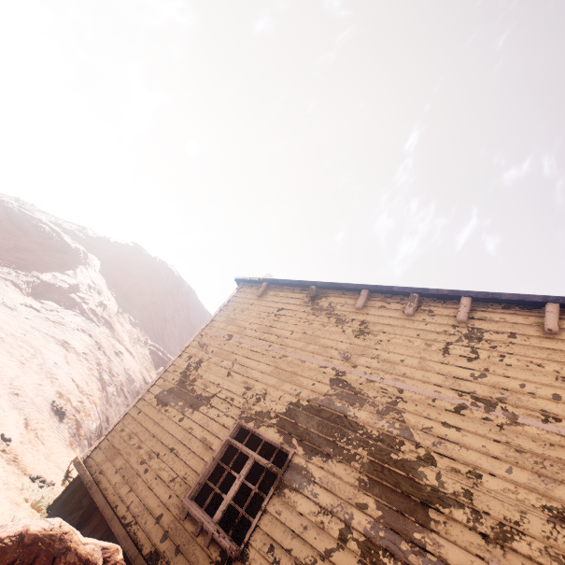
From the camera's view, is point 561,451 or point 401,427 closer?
point 561,451

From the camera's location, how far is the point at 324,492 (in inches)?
167

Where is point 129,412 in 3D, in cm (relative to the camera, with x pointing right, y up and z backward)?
(-376, -319, -730)

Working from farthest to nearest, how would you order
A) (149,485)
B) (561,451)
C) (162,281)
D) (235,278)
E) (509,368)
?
(162,281) > (235,278) > (149,485) > (509,368) > (561,451)

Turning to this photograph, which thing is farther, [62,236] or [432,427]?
[62,236]

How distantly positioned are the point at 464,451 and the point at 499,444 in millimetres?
422

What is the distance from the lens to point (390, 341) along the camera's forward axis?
226 inches

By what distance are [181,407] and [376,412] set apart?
4.28m

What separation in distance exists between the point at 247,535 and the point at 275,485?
70 centimetres

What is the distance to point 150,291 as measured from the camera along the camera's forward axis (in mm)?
44050

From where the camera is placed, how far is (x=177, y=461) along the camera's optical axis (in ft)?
18.5

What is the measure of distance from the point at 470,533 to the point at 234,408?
4.08m

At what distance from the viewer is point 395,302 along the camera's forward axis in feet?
21.3

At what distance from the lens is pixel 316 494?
168 inches

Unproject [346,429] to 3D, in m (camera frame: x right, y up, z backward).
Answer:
(1.03, -2.35, -4.82)

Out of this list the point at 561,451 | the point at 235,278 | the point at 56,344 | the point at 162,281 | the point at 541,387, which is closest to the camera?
the point at 561,451

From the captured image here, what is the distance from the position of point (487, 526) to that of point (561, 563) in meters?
0.60

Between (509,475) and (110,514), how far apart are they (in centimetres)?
621

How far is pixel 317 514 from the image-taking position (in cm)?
408

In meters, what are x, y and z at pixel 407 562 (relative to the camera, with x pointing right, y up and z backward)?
(1.39, -3.12, -3.37)

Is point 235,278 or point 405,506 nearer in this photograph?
point 405,506

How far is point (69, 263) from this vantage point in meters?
28.4

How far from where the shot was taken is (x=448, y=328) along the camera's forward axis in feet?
17.9
